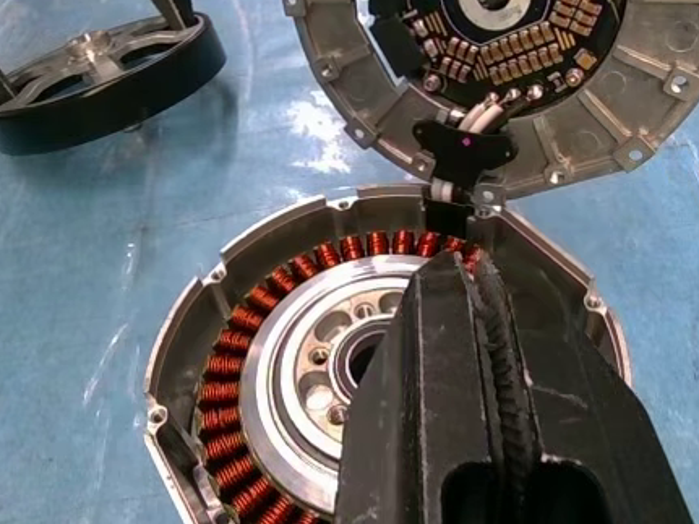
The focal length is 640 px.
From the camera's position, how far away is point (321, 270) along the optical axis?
0.155 metres

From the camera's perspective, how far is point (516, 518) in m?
0.065

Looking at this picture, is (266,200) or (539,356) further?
(266,200)

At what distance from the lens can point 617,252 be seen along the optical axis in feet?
0.575

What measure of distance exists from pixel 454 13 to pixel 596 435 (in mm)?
99

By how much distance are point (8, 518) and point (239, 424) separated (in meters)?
0.061

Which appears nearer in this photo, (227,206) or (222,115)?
(227,206)

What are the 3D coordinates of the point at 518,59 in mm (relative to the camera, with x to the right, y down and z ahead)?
(36, -43, 132)

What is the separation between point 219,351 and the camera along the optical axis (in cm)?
14.4

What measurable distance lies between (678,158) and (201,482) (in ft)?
0.547

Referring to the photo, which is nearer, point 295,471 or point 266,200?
point 295,471

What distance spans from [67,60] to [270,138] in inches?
3.06

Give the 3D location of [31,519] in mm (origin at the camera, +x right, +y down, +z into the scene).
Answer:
(-70, 57, 150)

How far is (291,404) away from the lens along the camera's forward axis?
0.423 feet

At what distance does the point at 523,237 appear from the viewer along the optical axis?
145 mm

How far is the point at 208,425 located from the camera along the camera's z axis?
0.432 feet

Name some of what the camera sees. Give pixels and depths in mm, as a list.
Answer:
- housing (180,380): 139 mm

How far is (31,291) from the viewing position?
193 millimetres
